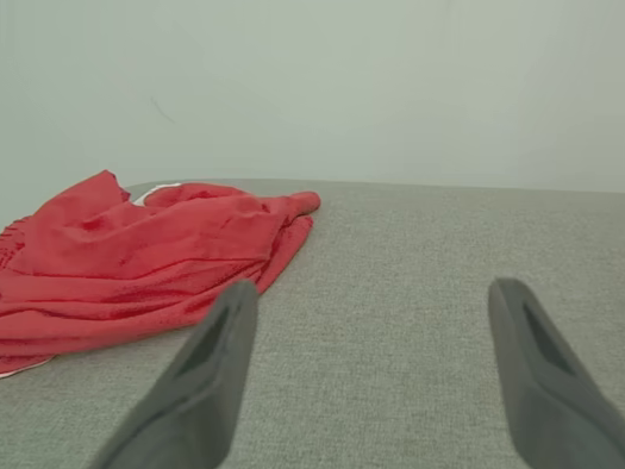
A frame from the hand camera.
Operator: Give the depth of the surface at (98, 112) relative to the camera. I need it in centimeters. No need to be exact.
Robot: 69 cm
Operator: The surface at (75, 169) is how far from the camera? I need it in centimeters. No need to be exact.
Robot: 73 cm
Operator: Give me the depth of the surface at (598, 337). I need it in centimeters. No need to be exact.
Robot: 27 cm
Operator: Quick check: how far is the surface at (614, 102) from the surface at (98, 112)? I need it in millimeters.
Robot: 563 mm
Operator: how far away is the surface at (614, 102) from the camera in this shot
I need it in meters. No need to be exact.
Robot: 0.57 m
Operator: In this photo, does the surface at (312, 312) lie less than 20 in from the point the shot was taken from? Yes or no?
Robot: yes
